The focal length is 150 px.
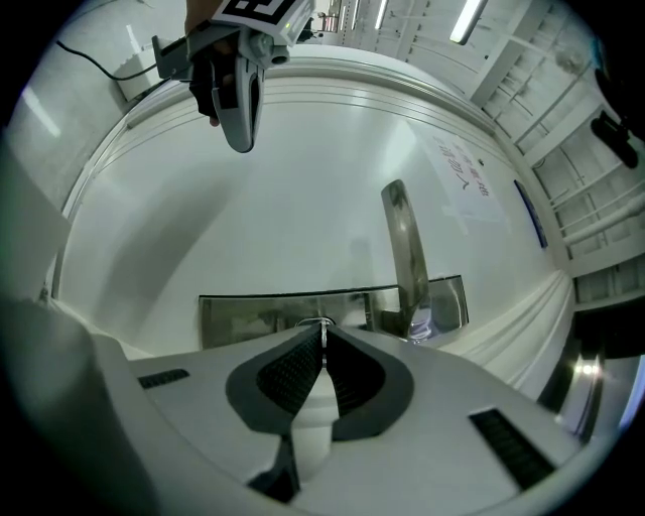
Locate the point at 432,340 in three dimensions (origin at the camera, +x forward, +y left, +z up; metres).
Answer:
(0.150, -0.134, -0.106)

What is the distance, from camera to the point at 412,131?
0.929ft

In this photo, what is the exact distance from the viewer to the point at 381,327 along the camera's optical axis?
0.146 meters

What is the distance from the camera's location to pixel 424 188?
0.731 ft

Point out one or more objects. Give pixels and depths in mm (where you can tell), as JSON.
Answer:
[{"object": "lock plate", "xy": [262, 313], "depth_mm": 144}, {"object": "thin key", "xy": [325, 325]}, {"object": "handle", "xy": [406, 251], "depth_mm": 111}]

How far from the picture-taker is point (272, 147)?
22.0cm

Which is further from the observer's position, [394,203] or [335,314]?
[335,314]

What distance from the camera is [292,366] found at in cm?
6.5

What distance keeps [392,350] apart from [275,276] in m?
0.133

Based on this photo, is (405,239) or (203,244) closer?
(405,239)

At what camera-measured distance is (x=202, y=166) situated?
20.1 centimetres

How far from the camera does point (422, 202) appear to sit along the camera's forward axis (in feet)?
0.698

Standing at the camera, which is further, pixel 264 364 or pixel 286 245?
pixel 286 245

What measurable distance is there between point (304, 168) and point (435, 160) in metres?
0.285

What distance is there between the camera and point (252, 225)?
6.95 inches

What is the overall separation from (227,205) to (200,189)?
2.67 inches

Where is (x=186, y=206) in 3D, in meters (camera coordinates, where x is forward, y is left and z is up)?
(0.177, 0.206, 0.072)

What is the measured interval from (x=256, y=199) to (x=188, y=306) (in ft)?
0.527
